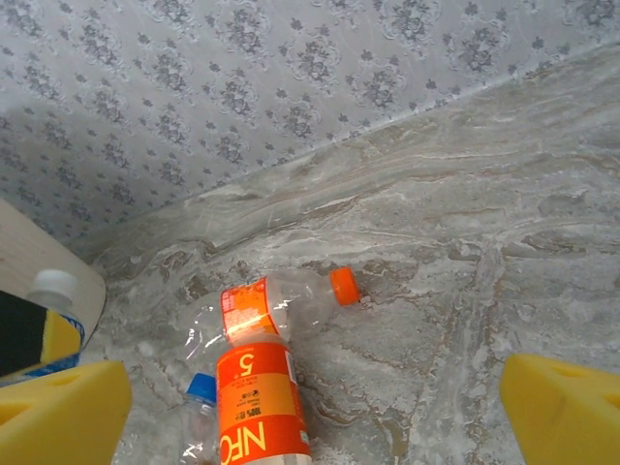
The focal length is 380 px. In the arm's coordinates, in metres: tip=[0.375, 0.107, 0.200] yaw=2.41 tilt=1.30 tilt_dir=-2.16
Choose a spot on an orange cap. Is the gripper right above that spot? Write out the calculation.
Orange cap: at (343, 280)
Where the gripper would land: below the image
Offset right in the image ~ -0.046 m
Offset up in the image ~ 0.153 m
Image right, in the arm's axes = (cos(yaw), sin(yaw)) = (cos(2.41), sin(2.41)) = (-0.744, 0.668)
Image up, in the arm's axes = (-sin(yaw), cos(yaw)) = (-0.668, -0.744)
Move = offset right * image right + offset up * image up = -0.046 * (-0.744, 0.668) + 0.153 * (-0.668, -0.744) = (-0.068, -0.145) m
Goal = tip + move = (0.375, 0.107) + (-0.068, -0.145) = (0.307, -0.038) m
Length of the move = sqrt((-0.068)**2 + (-0.145)**2) = 0.160 m
Lined up (within 0.02 m)? 0.160 >= 0.02, so no
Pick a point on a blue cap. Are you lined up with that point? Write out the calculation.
Blue cap: at (201, 387)
Where the gripper would land: below the image
Offset right in the image ~ -0.165 m
Offset up in the image ~ 0.085 m
Image right, in the arm's axes = (cos(yaw), sin(yaw)) = (cos(2.41), sin(2.41)) = (-0.744, 0.668)
Image up, in the arm's axes = (-sin(yaw), cos(yaw)) = (-0.668, -0.744)
Move = offset right * image right + offset up * image up = -0.165 * (-0.744, 0.668) + 0.085 * (-0.668, -0.744) = (0.066, -0.173) m
Goal = tip + move = (0.375, 0.107) + (0.066, -0.173) = (0.441, -0.066) m
Length of the move = sqrt(0.066**2 + (-0.173)**2) = 0.185 m
Lined up (within 0.02 m)? 0.185 >= 0.02, so no
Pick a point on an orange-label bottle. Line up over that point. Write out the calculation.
Orange-label bottle: at (262, 423)
Where the gripper would land: below the image
Offset right in the image ~ -0.100 m
Offset up in the image ~ 0.046 m
Image right, in the arm's axes = (cos(yaw), sin(yaw)) = (cos(2.41), sin(2.41)) = (-0.744, 0.668)
Image up, in the arm's axes = (-sin(yaw), cos(yaw)) = (-0.668, -0.744)
Move = offset right * image right + offset up * image up = -0.100 * (-0.744, 0.668) + 0.046 * (-0.668, -0.744) = (0.044, -0.101) m
Goal = tip + move = (0.375, 0.107) + (0.044, -0.101) = (0.419, 0.006) m
Length of the move = sqrt(0.044**2 + (-0.101)**2) = 0.110 m
Lined up before the move (within 0.02 m)? 0.110 >= 0.02, so no
